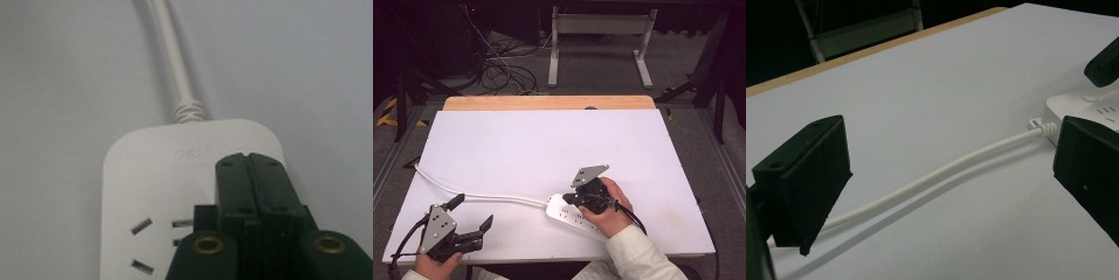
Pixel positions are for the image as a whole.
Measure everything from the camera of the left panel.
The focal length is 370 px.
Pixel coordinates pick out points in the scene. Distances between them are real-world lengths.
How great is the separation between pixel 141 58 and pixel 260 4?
3.04 inches

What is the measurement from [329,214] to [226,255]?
0.104 m

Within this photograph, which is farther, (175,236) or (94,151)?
(94,151)

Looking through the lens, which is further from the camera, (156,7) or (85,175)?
(156,7)

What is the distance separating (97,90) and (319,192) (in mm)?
121

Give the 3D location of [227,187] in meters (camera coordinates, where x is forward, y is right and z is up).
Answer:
(0.084, 0.010, -0.011)

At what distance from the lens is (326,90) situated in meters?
0.185

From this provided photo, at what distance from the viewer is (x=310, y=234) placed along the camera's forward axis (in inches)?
2.75

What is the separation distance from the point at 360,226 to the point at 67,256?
0.124 meters

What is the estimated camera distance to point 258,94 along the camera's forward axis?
0.614 feet

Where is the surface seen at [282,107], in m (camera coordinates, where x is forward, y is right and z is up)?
(0.182, 0.048, 0.016)

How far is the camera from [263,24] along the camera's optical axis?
0.210 metres

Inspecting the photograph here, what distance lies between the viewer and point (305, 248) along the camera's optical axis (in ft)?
0.217

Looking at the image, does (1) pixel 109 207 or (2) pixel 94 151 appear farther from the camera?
(2) pixel 94 151

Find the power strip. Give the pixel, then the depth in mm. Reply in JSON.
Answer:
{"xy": [145, 187], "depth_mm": 133}

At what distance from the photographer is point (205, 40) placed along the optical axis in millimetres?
207

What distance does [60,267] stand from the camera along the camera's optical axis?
5.98 inches

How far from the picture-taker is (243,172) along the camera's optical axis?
9.0cm
